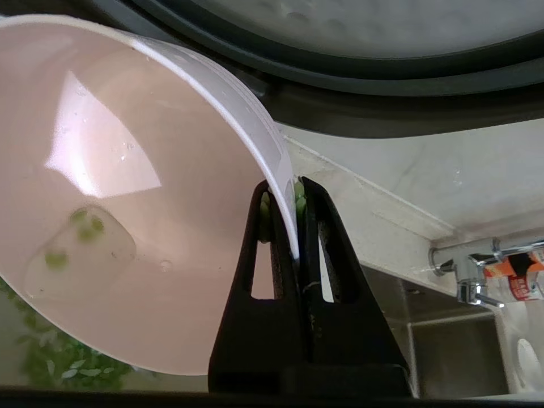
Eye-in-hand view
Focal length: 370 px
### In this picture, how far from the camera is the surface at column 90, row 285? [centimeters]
18.4cm

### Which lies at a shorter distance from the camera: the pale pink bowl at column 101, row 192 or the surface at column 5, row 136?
The surface at column 5, row 136

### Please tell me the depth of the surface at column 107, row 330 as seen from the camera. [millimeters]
174mm

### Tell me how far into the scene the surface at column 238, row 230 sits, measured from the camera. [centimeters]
18.2cm

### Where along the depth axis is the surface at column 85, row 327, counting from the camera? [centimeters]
17.1cm

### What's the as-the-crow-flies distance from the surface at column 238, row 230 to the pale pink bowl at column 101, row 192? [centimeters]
7.6cm

